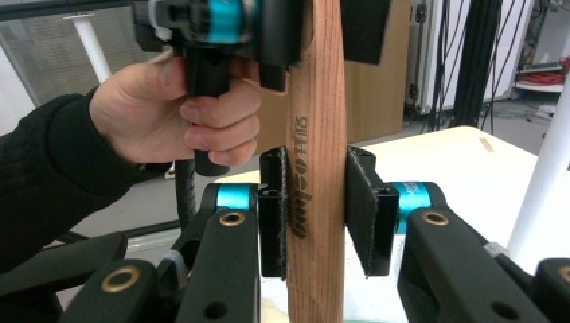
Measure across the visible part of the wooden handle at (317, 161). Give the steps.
Real size ≈ 1.8 cm
Edge pixels: (289, 161), (344, 161)
Size in pixels = 344 − 289 = 55 px
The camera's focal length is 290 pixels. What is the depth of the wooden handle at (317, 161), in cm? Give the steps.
Distance from the camera = focal length × real size / size in pixels = 290 × 1.8 / 55 = 9.5 cm
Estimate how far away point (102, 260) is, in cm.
41.4
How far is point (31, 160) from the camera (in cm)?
21.0
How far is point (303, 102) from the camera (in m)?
0.089
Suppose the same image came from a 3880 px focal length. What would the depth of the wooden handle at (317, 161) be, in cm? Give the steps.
Distance from the camera = focal length × real size / size in pixels = 3880 × 1.8 / 55 = 127.0 cm
